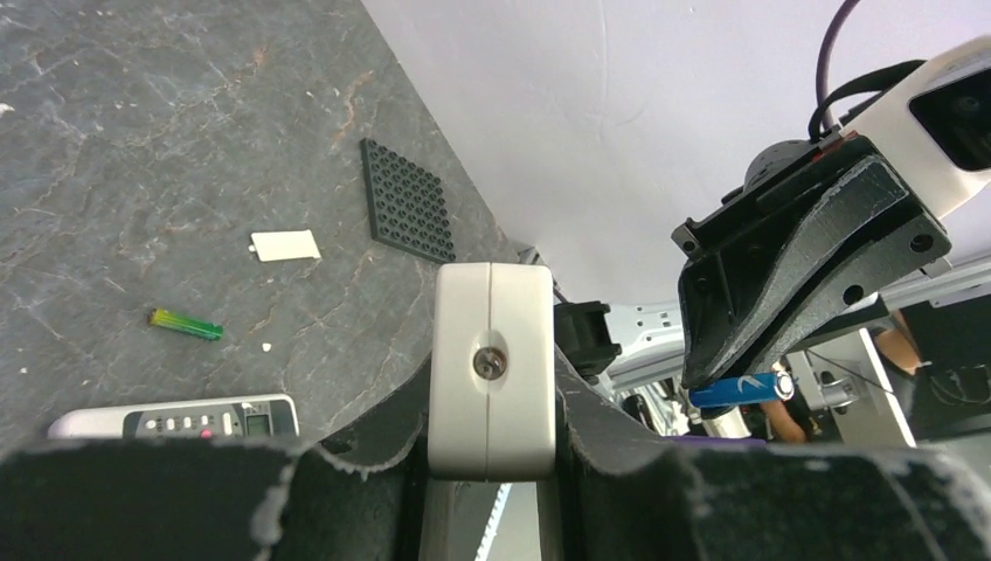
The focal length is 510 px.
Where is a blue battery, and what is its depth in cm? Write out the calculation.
Position in the image: (766, 386)
Edge pixels: (688, 396), (793, 383)
Apparent size = √((793 − 688)² + (396 − 383)²) = 106 px
Real size ≈ 3.9 cm
Depth = focal length × real size ÷ apparent size = 510 × 3.9 ÷ 106 = 18.8 cm
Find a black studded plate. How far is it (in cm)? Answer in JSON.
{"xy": [407, 213], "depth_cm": 57.5}
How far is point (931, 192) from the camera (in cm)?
21.2
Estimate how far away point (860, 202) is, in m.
0.209
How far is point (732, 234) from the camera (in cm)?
25.6
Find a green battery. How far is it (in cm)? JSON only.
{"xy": [163, 318], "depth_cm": 30.7}
